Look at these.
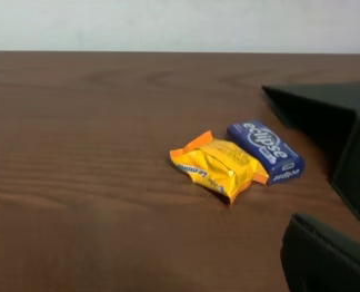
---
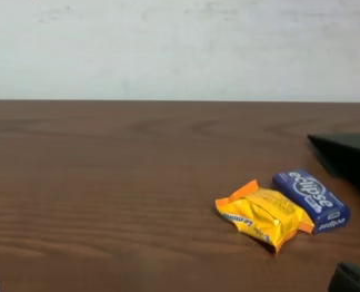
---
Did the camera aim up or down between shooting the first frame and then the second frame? up
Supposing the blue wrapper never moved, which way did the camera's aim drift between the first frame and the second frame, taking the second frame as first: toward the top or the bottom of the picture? the bottom
